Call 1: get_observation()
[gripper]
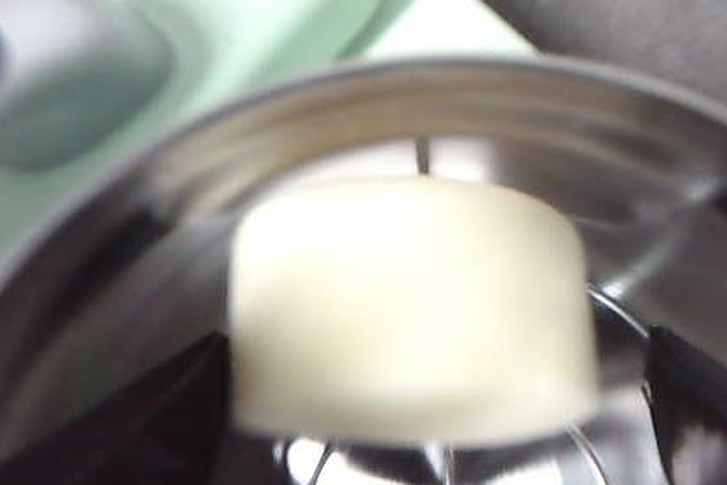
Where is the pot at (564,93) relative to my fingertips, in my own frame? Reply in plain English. It's 1.6 centimeters right, 4.3 centimeters up and 0.1 centimeters forward.
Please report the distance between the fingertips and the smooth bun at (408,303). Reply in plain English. Something like 1.9 centimeters.
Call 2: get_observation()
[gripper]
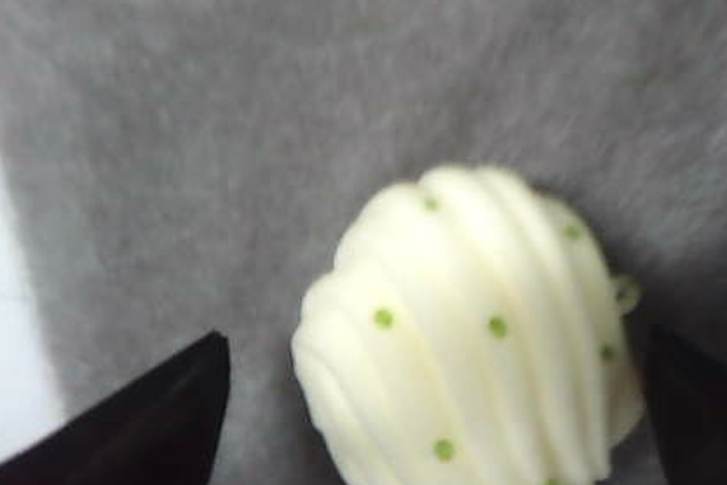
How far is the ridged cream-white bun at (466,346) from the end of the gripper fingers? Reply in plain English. approx 1.4 centimeters
